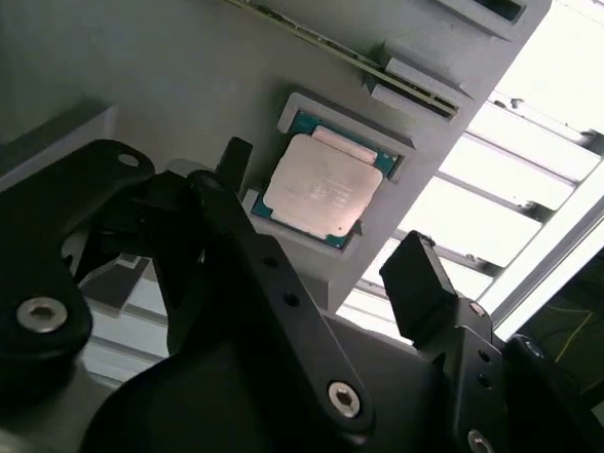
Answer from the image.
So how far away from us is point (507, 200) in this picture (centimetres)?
~20.1 centimetres.
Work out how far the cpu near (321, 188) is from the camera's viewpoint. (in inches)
~7.0 inches.
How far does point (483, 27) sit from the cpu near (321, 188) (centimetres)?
~8.5 centimetres.
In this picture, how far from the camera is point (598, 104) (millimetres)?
~174 millimetres.
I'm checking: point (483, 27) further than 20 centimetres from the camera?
No.
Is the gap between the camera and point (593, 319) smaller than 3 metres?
Yes.
